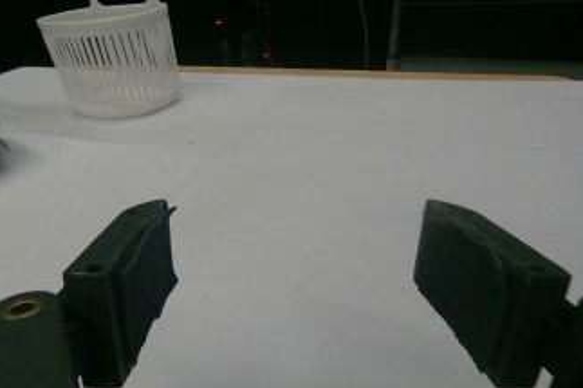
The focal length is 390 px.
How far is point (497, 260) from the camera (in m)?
0.073
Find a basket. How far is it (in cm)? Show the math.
Location: (107, 40)
Edge pixels: (56, 67), (172, 48)
Span in the image = sqrt((172 - 56)^2 + (67 - 48)^2) = 118 px
Real span: about 11.5 cm
Depth = focal length * real span / span in the image = 390 * 11.5 / 118 = 38.0 cm
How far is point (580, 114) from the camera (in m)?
0.311
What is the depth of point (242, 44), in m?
1.914
